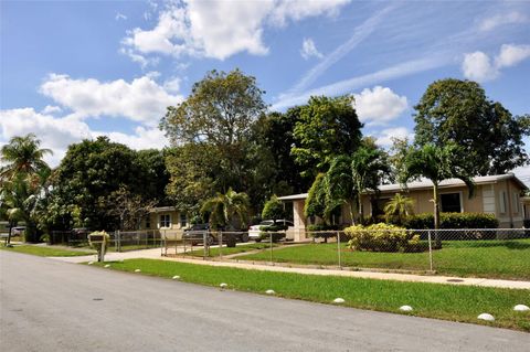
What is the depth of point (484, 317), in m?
7.705
